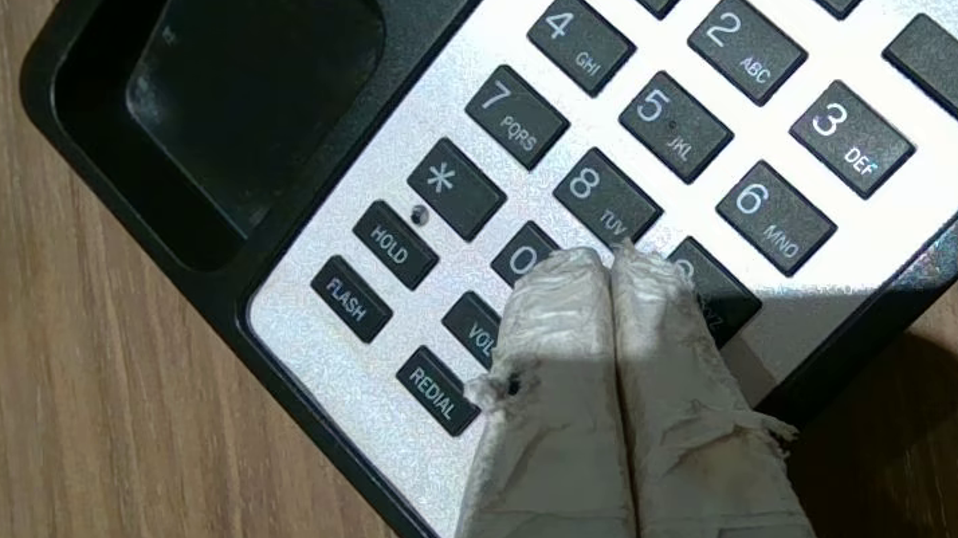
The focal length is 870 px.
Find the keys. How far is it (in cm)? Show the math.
Pixel: (676, 126)
Edge pixels: (638, 94), (710, 159)
Size in pixels = √((710 - 638)² + (159 - 94)²) = 97 px
True size ≈ 1.5 cm
Distance = focal length · true size / size in pixels = 870 · 1.5 / 97 = 13.5 cm
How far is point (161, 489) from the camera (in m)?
0.19
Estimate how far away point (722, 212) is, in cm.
13.1
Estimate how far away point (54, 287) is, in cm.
20.1
